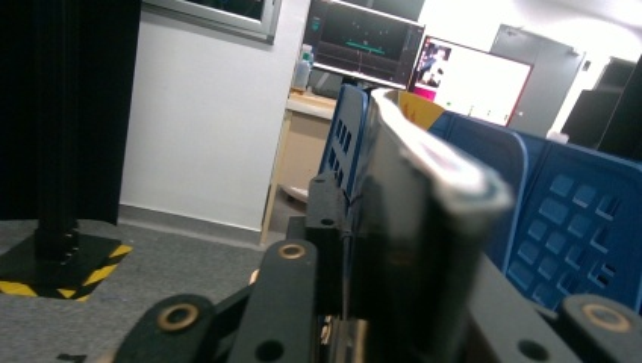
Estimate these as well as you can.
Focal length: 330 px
**Please determine how far apart the surface at (x=556, y=86) and the surface at (x=105, y=93) are.
A) 10.00 m
B) 5.47 m**
B

**What's the depth of the surface at (x=164, y=115) in this frame?
A) 0.63 m
B) 2.91 m
C) 1.35 m
D) 6.27 m**
C

**Can you tell if the surface at (x=474, y=85) is closer to the camera than the surface at (x=105, y=93)?
A) No
B) Yes**
A

